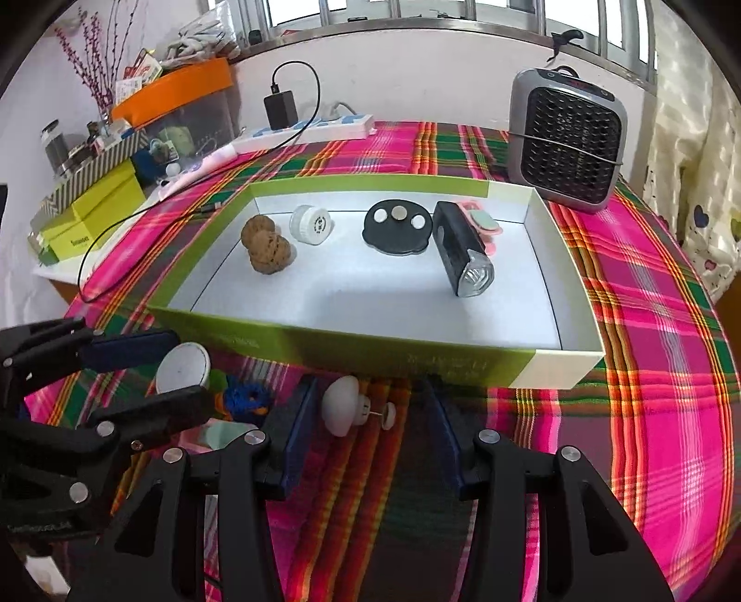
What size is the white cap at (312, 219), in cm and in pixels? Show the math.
Actual size ~ 2.7 cm
Opposite edges: (305, 243), (316, 206)
Size in pixels = sqrt((316 - 305)**2 + (243 - 206)**2) = 39 px
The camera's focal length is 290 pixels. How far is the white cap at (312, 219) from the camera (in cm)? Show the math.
Distance from the camera = focal length * actual size / size in pixels = 290 * 2.7 / 39 = 20.1 cm
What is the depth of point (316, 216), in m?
0.187
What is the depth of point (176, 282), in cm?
15.6
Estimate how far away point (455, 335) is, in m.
0.144
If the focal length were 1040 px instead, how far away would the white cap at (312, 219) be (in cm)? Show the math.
Distance from the camera = focal length * actual size / size in pixels = 1040 * 2.7 / 39 = 72.0 cm
